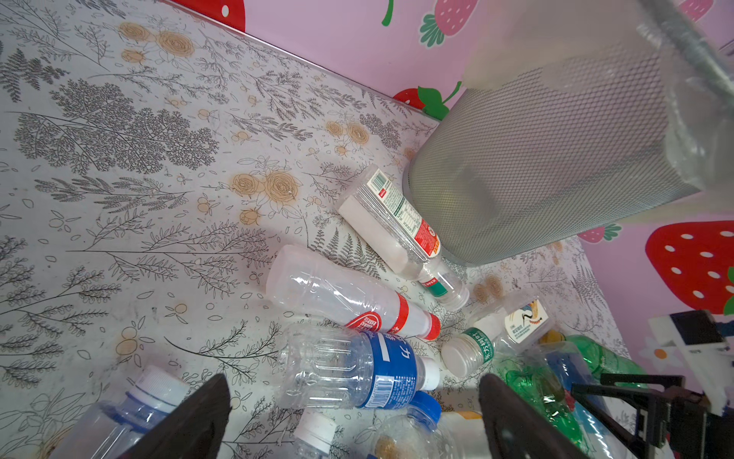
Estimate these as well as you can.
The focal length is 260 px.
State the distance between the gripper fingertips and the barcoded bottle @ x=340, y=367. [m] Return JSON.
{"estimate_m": 0.126}
